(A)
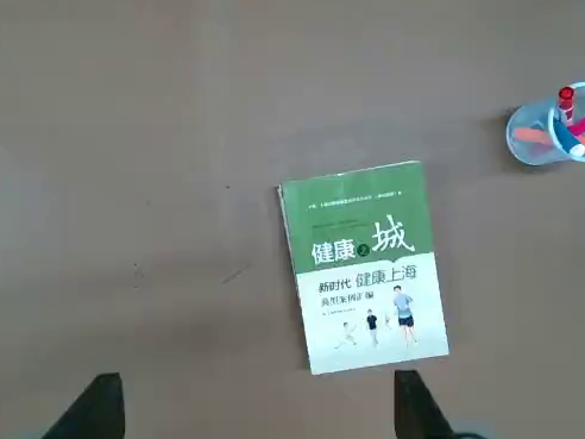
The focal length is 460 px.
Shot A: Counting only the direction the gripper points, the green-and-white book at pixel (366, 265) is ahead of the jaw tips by 40.4 centimeters.
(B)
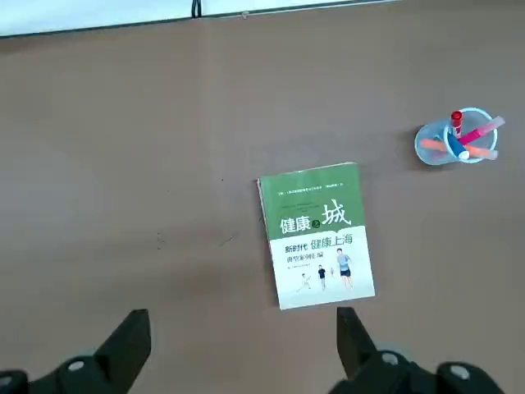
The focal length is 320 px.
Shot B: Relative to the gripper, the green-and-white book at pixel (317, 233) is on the right.
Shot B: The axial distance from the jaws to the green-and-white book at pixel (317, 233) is 40.4 centimeters.
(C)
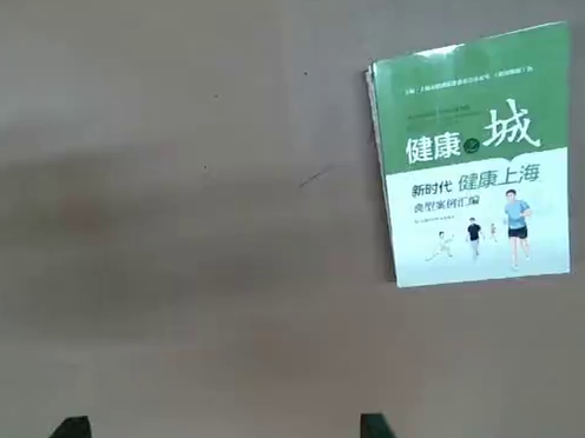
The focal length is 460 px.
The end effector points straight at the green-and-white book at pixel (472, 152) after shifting 22.5 centimeters right and 12.4 centimeters up.
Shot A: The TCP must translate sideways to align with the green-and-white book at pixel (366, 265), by 10.3 centimeters right.
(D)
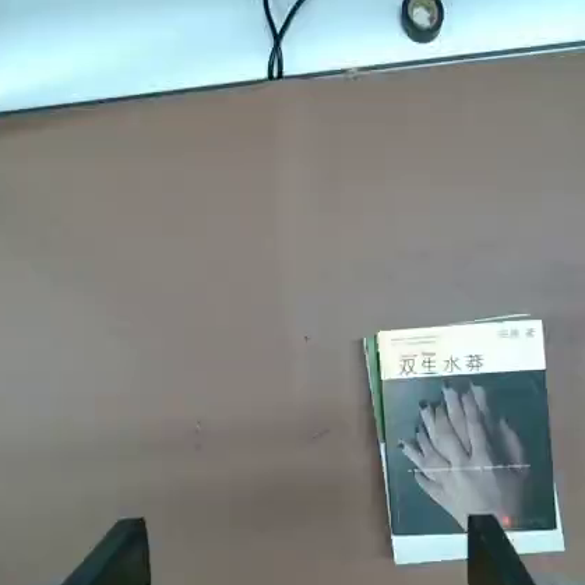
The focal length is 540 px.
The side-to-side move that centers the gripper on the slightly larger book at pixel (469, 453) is 13.6 centimeters right.
